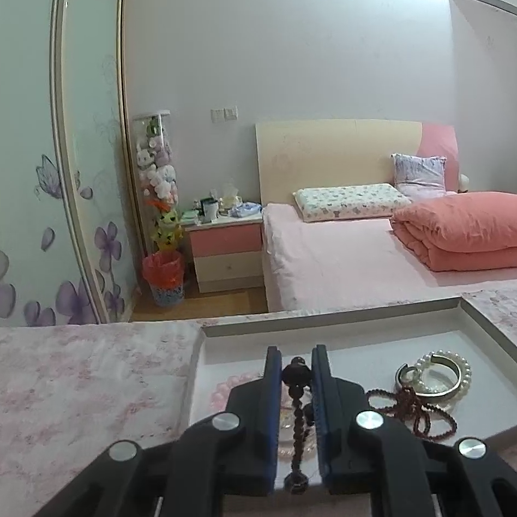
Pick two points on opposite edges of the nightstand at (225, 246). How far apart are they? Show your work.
Actual span ≈ 46.3 cm
Endpoints: (223, 216), (230, 289)
Span in pixels = √((230 − 223)² + (289 − 216)²) = 73 px
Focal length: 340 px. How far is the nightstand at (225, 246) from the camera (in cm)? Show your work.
Depth = focal length × actual span ÷ span in pixels = 340 × 46.3 ÷ 73 = 215.6 cm
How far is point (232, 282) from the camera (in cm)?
208.1
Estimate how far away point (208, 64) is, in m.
1.83
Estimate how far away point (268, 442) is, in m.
0.07
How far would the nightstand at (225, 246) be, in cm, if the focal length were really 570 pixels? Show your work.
Depth = focal length × actual span ÷ span in pixels = 570 × 46.3 ÷ 73 = 361.5 cm
